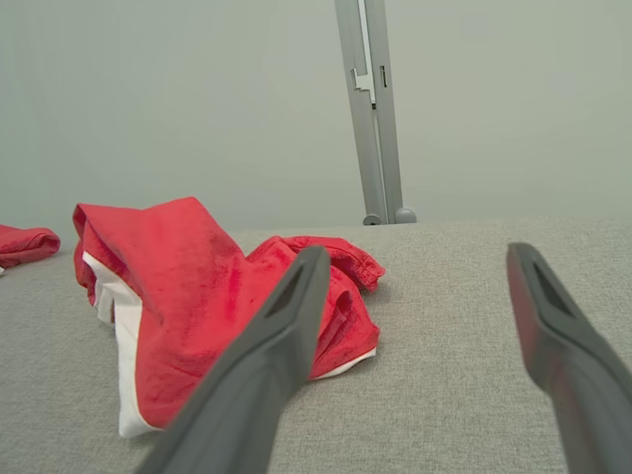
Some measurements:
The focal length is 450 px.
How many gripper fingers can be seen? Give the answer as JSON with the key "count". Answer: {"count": 2}
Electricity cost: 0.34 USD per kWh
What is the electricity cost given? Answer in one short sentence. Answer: The electricity cost is 0.34 USD per kWh.
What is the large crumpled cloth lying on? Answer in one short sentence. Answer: It is lying on a grey, carpet-like surface.
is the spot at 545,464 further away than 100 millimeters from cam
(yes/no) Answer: Yes.
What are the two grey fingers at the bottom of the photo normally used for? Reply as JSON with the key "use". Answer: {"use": "gripping and picking up objects"}
